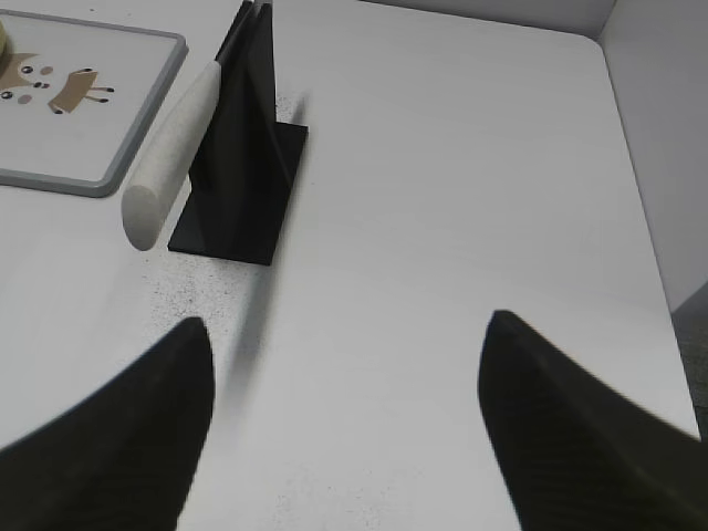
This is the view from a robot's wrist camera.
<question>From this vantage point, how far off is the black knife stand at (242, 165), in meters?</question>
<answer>Approx. 0.398 m.</answer>
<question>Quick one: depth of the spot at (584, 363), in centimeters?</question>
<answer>Approx. 38.4 cm.</answer>
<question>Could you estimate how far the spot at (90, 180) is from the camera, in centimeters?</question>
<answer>Approx. 43.5 cm.</answer>
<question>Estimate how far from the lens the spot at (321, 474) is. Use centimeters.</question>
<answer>Approx. 32.5 cm.</answer>
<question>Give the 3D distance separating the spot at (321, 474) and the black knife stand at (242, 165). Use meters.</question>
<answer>Approx. 0.217 m.</answer>
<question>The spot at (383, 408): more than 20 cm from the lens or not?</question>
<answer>Yes.</answer>
